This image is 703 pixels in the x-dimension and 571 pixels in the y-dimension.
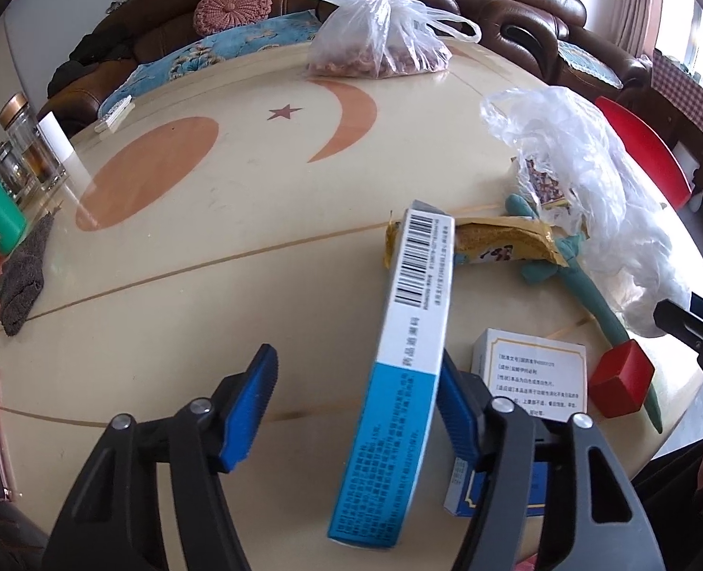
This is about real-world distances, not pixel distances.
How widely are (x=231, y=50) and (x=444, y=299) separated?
109.1 cm

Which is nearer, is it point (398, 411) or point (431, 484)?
point (398, 411)

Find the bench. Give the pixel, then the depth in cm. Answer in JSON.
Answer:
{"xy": [209, 256], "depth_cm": 17.7}

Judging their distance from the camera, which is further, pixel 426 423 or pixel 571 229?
pixel 571 229

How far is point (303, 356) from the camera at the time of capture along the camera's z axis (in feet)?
0.466

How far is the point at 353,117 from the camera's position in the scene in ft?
0.834

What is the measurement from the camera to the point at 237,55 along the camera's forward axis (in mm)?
689

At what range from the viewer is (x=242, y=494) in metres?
0.107

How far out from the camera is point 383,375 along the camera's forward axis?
0.075 meters

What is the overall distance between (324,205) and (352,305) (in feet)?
0.251

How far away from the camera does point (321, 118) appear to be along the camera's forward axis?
0.843ft

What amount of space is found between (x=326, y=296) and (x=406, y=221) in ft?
0.236

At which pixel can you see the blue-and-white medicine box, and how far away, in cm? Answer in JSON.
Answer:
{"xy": [393, 380], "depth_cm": 7.5}

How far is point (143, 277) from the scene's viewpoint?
0.171m

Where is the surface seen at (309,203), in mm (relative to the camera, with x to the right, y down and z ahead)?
(-29, -56, 194)

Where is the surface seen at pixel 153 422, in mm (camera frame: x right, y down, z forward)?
(-62, 44, 69)

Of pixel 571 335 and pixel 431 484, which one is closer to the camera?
pixel 431 484

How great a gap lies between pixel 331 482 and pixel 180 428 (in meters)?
0.079

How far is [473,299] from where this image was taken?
0.152 metres
